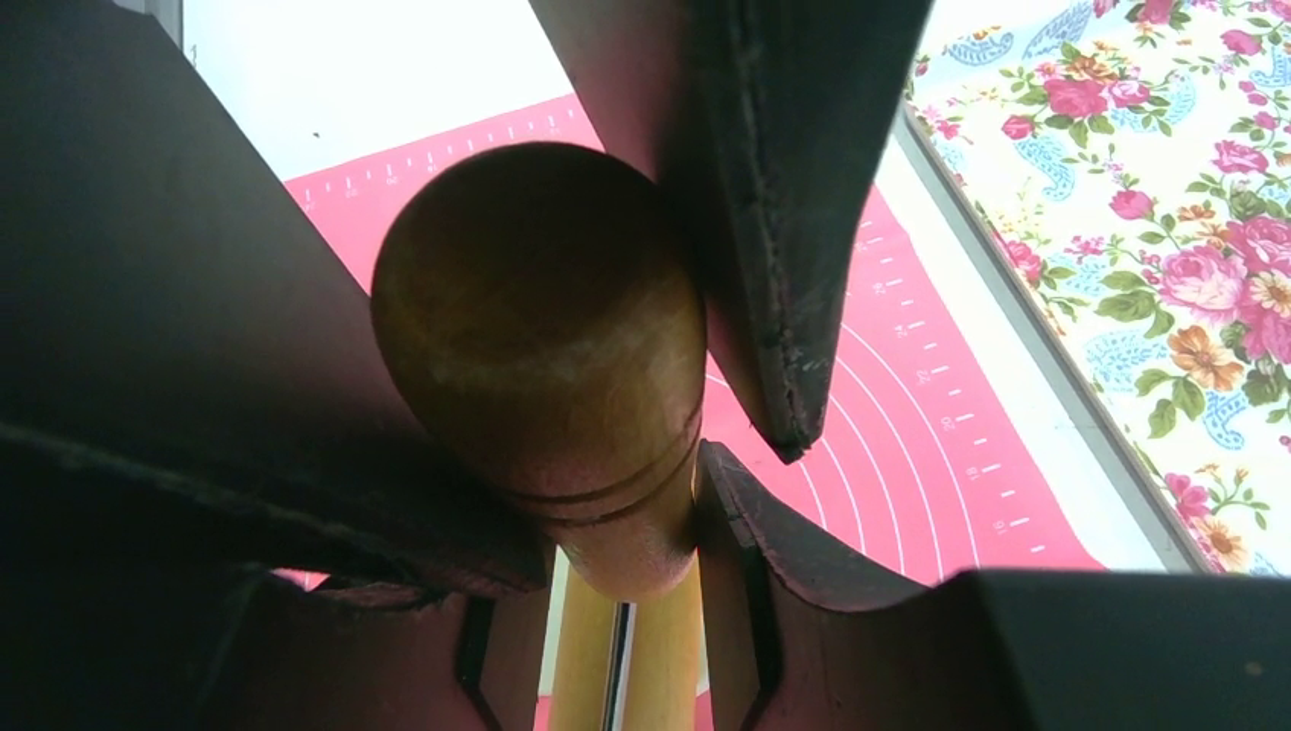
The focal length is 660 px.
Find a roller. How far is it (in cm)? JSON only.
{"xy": [539, 305], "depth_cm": 5.3}
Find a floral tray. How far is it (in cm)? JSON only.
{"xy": [1104, 114], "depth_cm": 27.7}
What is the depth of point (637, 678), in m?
0.159
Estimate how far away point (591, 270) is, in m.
0.054
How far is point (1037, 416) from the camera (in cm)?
23.3
